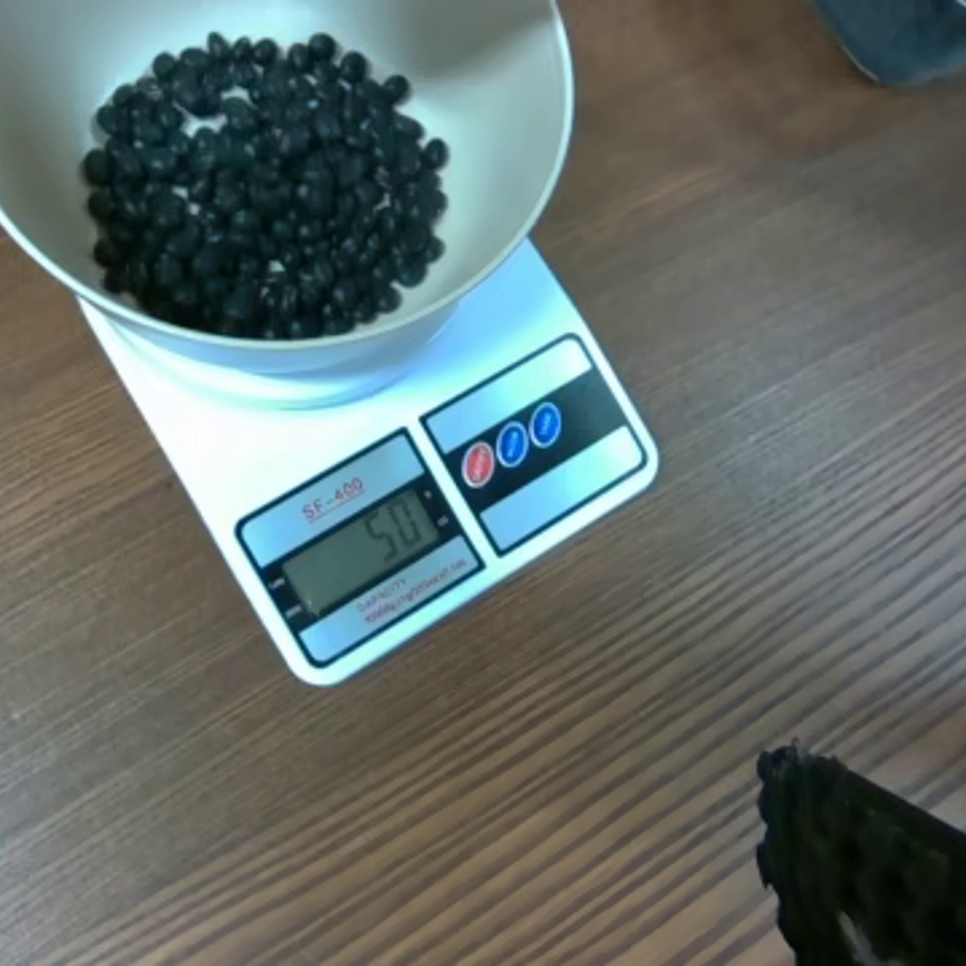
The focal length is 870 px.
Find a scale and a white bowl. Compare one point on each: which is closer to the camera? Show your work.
Scale: pixel (387, 495), depth ~ 29.4 cm
White bowl: pixel (36, 55), depth ~ 25.5 cm
Compare the depths: 25.5 < 29.4
Answer: white bowl
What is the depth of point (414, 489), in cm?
29.6
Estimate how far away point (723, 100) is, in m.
0.371
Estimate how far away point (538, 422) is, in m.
0.307
